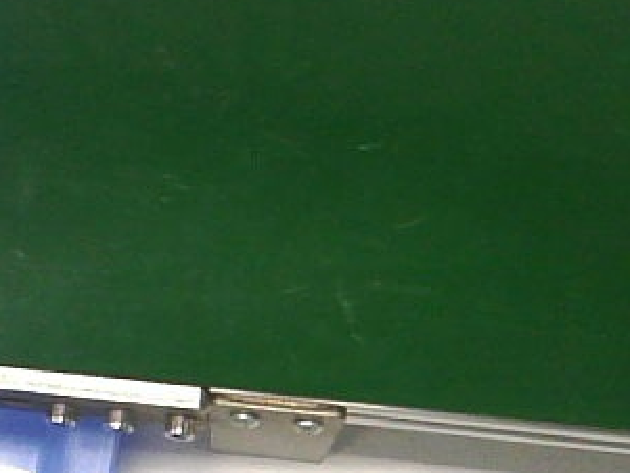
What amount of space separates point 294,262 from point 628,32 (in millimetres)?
115

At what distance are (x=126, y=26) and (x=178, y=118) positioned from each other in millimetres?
31

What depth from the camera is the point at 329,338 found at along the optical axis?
249 millimetres

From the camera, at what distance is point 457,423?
0.242 metres

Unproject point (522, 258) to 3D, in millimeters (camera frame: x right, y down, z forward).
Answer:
(52, 6, 261)

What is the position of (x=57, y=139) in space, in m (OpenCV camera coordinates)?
(-0.066, -0.025, 0.264)

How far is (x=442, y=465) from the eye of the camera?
0.999 feet

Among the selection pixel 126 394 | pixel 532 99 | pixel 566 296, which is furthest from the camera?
pixel 532 99

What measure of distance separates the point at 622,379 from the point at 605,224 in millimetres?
41

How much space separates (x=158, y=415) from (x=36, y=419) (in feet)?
0.237

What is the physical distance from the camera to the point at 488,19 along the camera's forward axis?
286mm

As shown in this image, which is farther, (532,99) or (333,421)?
(532,99)

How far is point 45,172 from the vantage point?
0.853 ft

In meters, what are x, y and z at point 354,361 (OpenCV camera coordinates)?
(0.010, 0.030, 0.247)

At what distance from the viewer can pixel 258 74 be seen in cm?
27.4

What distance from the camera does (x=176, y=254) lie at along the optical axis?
0.254 meters

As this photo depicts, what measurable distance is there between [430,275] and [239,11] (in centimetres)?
8.9

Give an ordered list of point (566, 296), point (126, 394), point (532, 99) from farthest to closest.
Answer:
point (532, 99)
point (566, 296)
point (126, 394)

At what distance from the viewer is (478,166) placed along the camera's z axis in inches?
10.62

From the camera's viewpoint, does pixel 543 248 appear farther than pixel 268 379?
Yes

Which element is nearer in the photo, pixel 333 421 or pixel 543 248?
pixel 333 421

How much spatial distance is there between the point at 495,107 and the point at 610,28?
0.138 feet

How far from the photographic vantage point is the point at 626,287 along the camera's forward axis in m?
0.261
